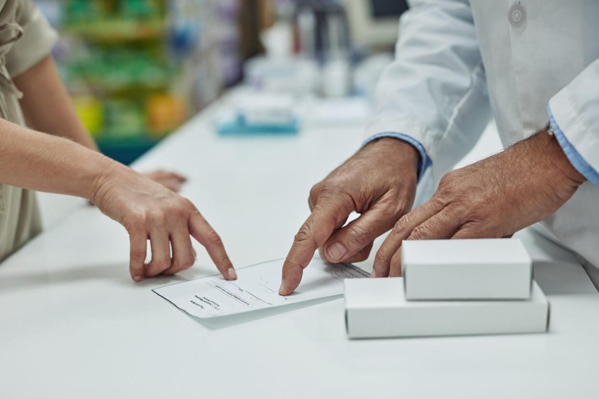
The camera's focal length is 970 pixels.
Give the depth of the small white cardboard box located at (x=435, y=316) relative to the camera. A rough figure will do.
0.80 metres
How far is the blue shirt cuff located at (x=411, y=140) from me, looking through this camera? A rough figure will do.
1.04 metres
The prescription paper closer than the spot at (x=442, y=271)?
No
How far is the white medicine box located at (x=466, y=270) located from the small white cardboard box located at (x=435, y=316)? A rough figure will do.
0.05 metres
Please report the distance between the lens and the white medicine box located at (x=466, y=270). A rough figure will do.
0.77 metres
Which has the larger depth value, the blue object in background located at (x=256, y=128) or the spot at (x=545, y=203)?
The blue object in background located at (x=256, y=128)
How far does the camera sit from the spot at (x=500, y=195)? A rough figure will do.
0.84 metres
